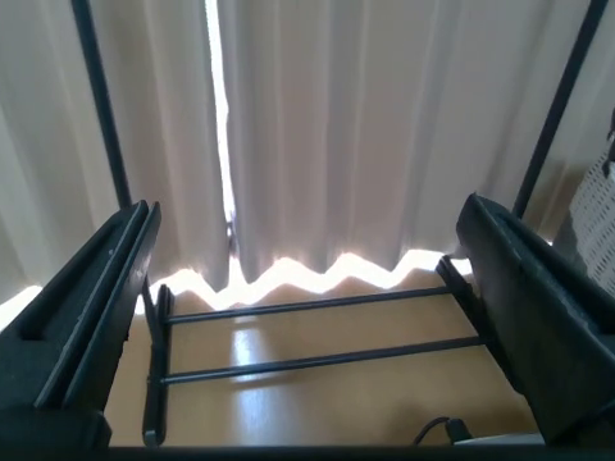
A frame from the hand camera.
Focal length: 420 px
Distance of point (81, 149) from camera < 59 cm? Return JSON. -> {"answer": false}
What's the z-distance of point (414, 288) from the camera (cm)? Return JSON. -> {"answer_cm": 111.1}
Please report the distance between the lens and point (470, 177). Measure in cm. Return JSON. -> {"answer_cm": 103.6}
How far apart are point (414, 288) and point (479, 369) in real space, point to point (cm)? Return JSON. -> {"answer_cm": 25.3}
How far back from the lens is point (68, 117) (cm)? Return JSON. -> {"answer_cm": 78.5}
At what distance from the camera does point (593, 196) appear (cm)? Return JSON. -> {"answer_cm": 75.3}
